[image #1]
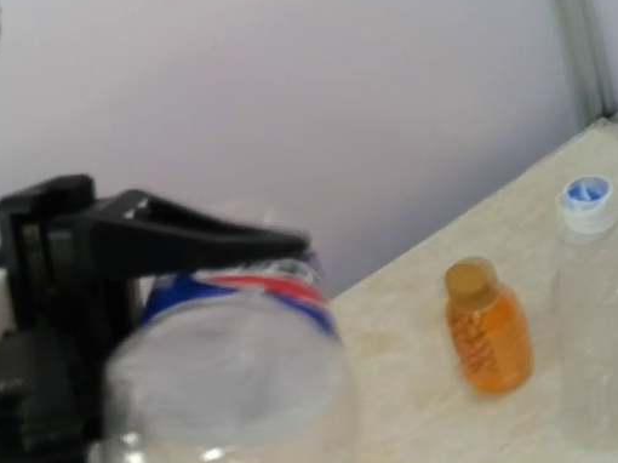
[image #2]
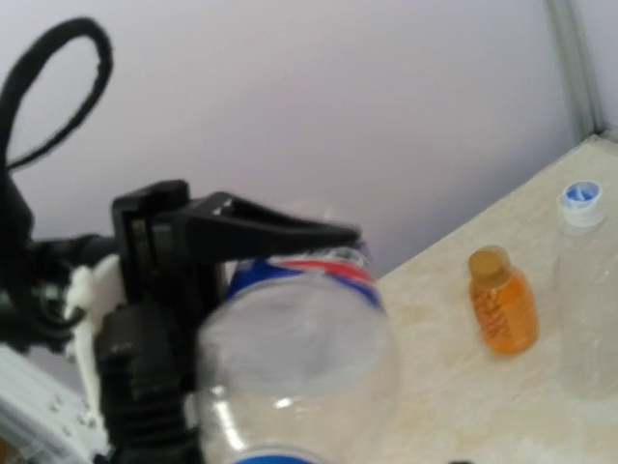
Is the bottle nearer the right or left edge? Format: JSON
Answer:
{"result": "right"}
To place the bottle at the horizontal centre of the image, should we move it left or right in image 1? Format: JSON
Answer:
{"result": "left"}
